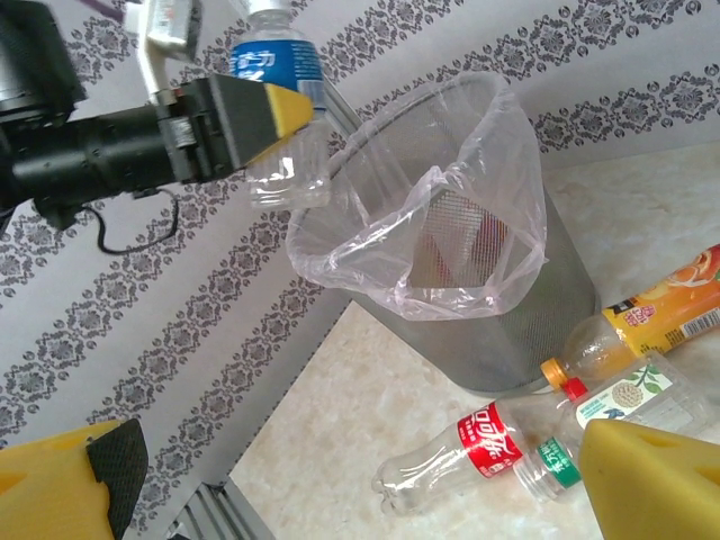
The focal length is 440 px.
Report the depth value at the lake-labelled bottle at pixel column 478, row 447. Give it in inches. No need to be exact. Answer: 17 inches
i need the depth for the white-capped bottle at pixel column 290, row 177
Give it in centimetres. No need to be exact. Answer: 32 centimetres
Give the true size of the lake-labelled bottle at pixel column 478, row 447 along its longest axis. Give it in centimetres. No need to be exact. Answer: 24 centimetres
